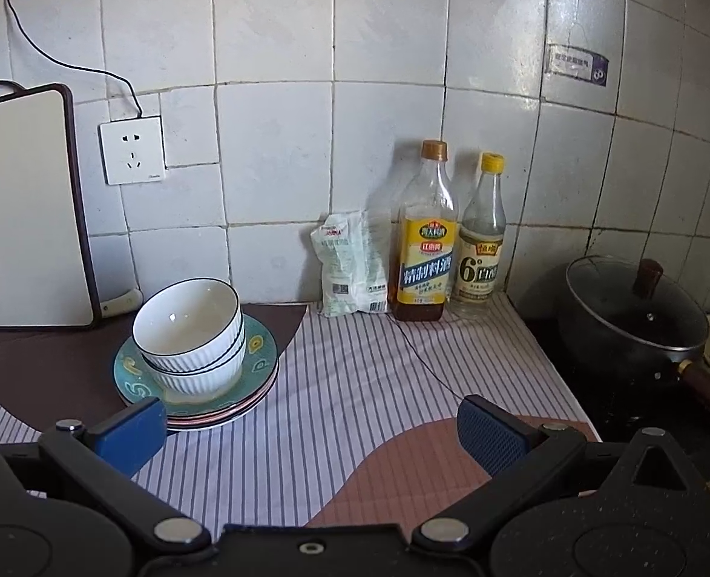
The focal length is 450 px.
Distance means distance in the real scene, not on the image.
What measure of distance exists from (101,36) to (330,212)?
16.27 inches

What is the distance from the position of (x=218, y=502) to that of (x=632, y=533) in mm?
418

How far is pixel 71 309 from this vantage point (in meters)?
0.578

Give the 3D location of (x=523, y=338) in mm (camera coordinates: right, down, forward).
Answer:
(261, 75, 651)

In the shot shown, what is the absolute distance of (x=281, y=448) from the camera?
45.5 cm

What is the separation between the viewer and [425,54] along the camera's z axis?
53.4cm

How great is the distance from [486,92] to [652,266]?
1.137 feet

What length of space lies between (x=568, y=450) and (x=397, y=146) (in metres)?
0.570

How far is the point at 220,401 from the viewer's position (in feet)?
1.545

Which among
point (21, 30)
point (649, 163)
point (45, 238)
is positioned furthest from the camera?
point (649, 163)

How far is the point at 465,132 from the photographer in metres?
0.601

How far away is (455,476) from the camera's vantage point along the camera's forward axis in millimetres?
435

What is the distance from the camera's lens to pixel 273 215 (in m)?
0.628

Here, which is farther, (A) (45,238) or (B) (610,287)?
(B) (610,287)

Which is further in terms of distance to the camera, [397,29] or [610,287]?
[610,287]

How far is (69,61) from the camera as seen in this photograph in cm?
45.2

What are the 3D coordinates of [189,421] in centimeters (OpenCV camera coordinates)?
(-16.7, 13.6, 42.0)

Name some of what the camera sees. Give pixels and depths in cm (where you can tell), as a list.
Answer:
- wall (379, 31): 51.1 cm
- black wire (32, 44)
- black pot (633, 315): 52.7 cm
